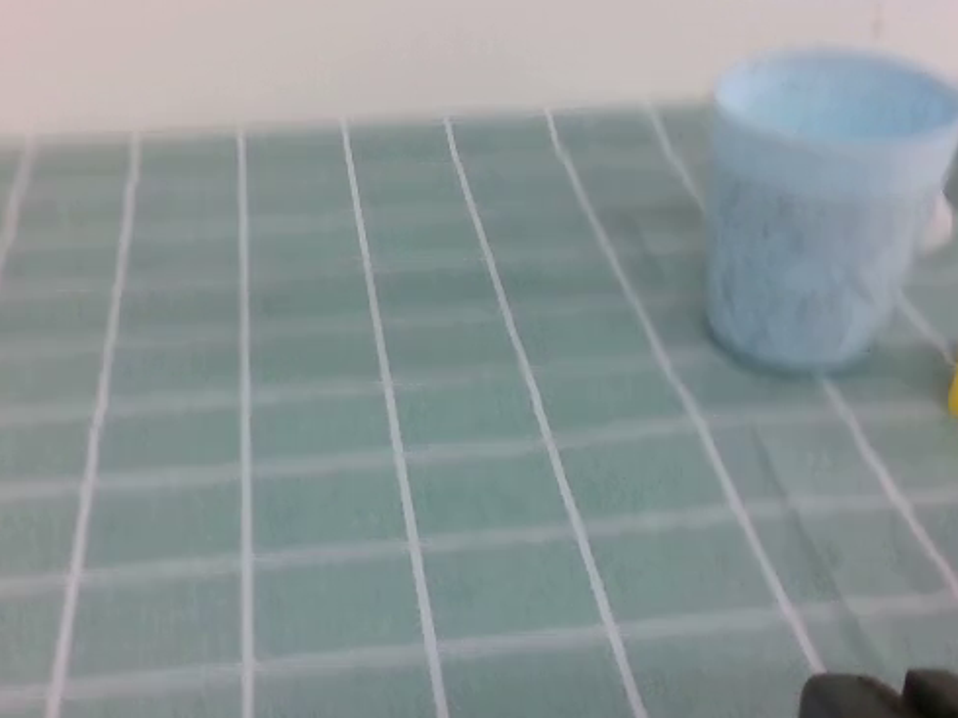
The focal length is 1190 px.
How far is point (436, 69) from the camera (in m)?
0.576
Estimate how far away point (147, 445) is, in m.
0.384
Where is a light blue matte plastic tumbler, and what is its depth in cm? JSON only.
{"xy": [833, 200], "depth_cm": 36.0}
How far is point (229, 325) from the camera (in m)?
0.441
